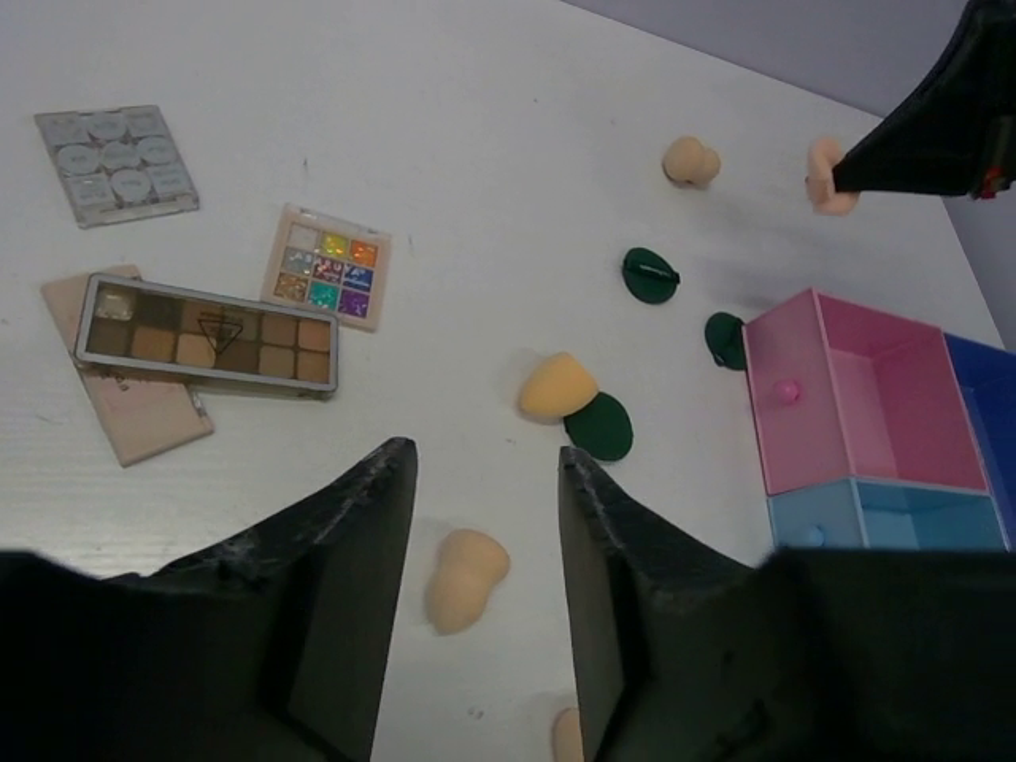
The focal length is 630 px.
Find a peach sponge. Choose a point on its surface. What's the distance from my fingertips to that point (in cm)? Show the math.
Where the fingertips would meet: at (482, 456), depth ≈ 14.9 cm
Peach sponge: at (465, 578), depth ≈ 33.1 cm
Ahead = object depth - fingertip depth = 33.1 - 14.9 = 18.2 cm
Right of the fingertips ≈ -1.6 cm
Down from the fingertips ≈ 8.5 cm
Distance = √(ahead² + right² + down²) = √(18.2² + (-1.6)² + 8.5²) = 20.2 cm
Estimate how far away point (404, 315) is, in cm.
41.0
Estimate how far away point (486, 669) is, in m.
0.350
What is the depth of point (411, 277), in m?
0.422
